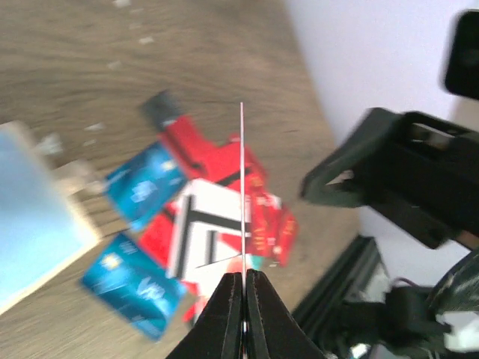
How wide does the hand have to open to take the blue VIP card at [125, 278]? Report lengths in cm. Format: JSON
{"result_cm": 4.8}
Give the depth of the blue VIP card at [125, 278] relative to the camera. Report lengths in cm. Format: JSON
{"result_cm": 23.5}
